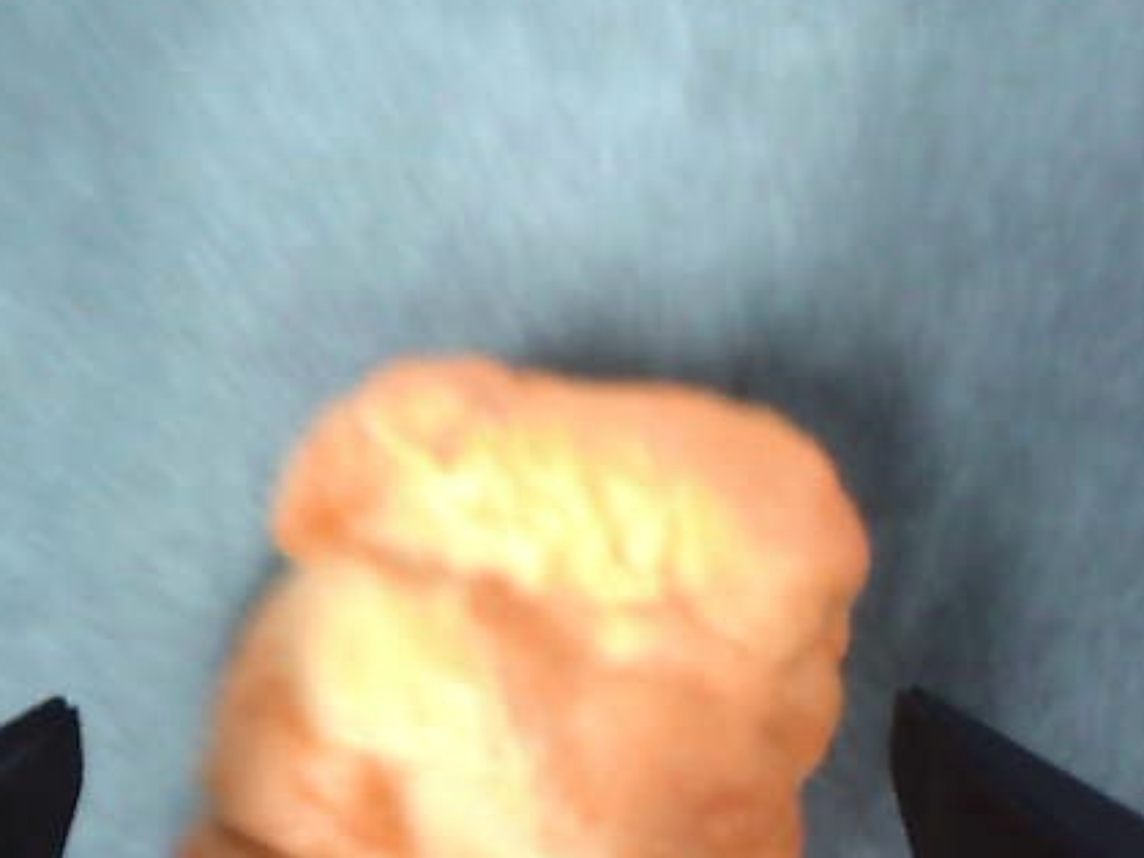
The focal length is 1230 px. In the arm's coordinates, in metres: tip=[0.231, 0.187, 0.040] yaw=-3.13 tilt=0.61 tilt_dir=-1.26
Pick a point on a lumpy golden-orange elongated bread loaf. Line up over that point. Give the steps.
Lumpy golden-orange elongated bread loaf: at (533, 744)
Going straight down, the gripper lands at: (495, 734)
Error right in the image ≈ 0.007 m
Error up in the image ≈ 0.000 m
Image right, in the arm's axes = (cos(yaw), sin(yaw)) = (cos(-3.13), sin(-3.13)) = (-1.000, -0.012)
Image up, in the arm's axes = (-sin(yaw), cos(yaw)) = (0.012, -1.000)
Move = error right × image right + error up × image up = 0.007 × (-1.000, -0.012) + 0.000 × (0.012, -1.000) = (-0.007, 0.000) m
Target = tip + move = (0.231, 0.187) + (-0.007, 0.000) = (0.224, 0.187) m
Length of the move = √((-0.007)² + 0.000²) = 0.007 m
Already lined up (within 0.02 m)? 0.007 < 0.02, so yes
